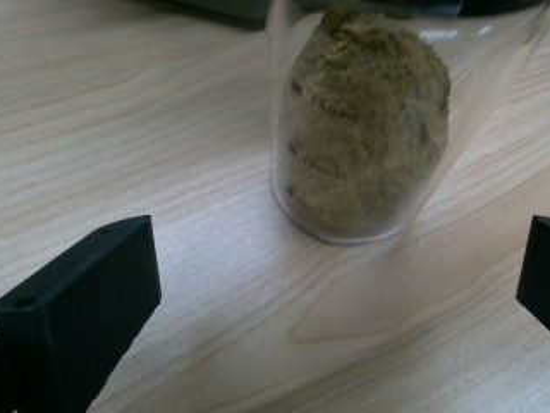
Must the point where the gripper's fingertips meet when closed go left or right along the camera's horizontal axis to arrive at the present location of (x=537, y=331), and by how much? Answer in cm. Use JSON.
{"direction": "right", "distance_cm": 7.6}

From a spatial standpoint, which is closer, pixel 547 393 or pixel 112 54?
pixel 547 393

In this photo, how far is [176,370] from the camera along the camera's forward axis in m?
0.12

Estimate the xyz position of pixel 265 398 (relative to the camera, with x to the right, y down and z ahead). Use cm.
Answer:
(-0.3, 6.1, 11.9)

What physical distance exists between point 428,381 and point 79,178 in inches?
6.04

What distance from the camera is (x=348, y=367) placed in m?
0.12

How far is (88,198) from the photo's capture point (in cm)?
15.5

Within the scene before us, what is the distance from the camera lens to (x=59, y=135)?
0.17m

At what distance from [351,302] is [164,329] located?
66mm

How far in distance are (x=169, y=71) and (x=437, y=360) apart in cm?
17.4

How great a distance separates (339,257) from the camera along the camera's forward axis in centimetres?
14.2

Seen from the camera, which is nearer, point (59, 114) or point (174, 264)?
point (174, 264)

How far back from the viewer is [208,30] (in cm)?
20.6

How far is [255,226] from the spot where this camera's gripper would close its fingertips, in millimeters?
44

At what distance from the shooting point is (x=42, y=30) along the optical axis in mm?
205

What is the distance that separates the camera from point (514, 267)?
0.14m

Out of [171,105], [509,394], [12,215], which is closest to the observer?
[509,394]

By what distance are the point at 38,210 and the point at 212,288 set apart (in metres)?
0.08

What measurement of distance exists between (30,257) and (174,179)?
0.06 m

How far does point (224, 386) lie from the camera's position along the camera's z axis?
0.396ft

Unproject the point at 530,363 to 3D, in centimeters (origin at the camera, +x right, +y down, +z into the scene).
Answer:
(8.6, 5.3, 12.0)

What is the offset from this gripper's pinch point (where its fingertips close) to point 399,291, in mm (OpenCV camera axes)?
(29, 24, 23)

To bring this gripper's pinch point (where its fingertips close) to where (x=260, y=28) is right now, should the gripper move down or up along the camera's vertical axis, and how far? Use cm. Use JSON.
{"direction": "up", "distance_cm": 10.6}

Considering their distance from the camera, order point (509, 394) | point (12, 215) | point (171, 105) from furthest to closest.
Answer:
1. point (171, 105)
2. point (12, 215)
3. point (509, 394)

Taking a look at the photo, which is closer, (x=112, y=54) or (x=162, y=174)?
(x=162, y=174)

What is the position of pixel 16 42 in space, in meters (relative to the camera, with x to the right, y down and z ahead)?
(-0.133, -0.085, 0.200)

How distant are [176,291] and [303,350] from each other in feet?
0.16
